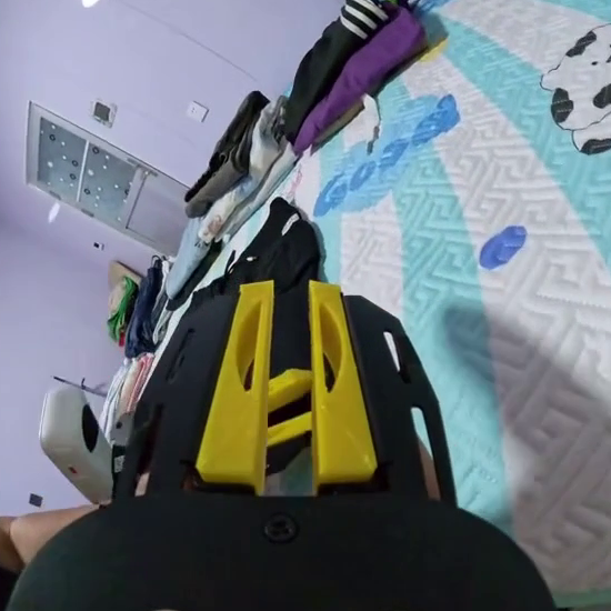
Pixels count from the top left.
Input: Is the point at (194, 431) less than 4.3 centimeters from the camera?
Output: no
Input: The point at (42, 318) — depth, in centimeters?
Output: 193
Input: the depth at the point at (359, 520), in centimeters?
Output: 5
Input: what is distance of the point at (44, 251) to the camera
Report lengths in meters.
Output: 2.09
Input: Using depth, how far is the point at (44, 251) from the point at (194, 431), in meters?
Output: 3.01
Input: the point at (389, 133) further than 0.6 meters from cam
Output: no
